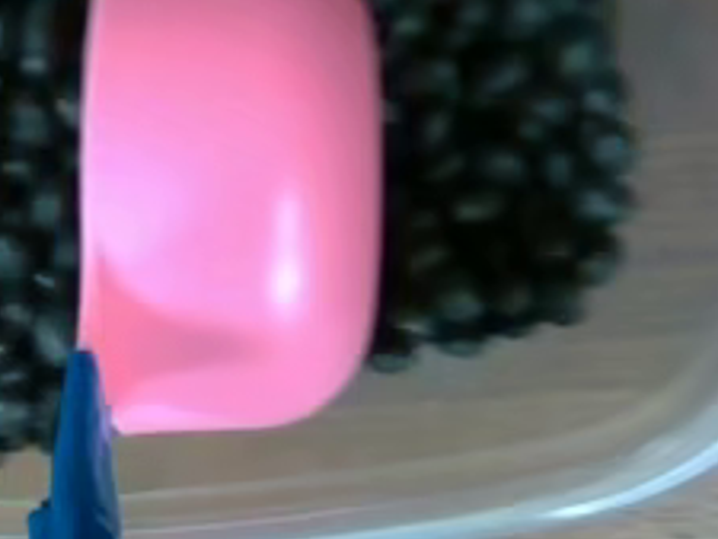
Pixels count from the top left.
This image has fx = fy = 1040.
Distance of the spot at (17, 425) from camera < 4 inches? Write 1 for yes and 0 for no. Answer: 0
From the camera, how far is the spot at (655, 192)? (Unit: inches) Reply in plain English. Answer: Relative to the camera, the spot at (655, 192) sits at a depth of 8.8 inches.
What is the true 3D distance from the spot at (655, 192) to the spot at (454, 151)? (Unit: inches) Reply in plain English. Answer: Measured in 3D, the distance from the spot at (655, 192) to the spot at (454, 151) is 2.3 inches.
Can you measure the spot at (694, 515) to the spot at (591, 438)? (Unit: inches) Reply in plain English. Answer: From the spot at (694, 515) to the spot at (591, 438) it is 1.1 inches.
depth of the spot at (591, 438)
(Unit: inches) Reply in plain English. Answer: The estimated depth of the spot at (591, 438) from the camera is 9.3 inches.
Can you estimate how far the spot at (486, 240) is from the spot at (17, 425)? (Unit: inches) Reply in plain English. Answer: Going straight from the spot at (17, 425) to the spot at (486, 240) covers 3.3 inches.
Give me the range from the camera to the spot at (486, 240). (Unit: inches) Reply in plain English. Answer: Looking through the camera, the spot at (486, 240) is about 7.3 inches away.
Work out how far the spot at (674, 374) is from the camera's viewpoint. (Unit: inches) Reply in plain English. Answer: The distance from the camera to the spot at (674, 374) is 9.3 inches.
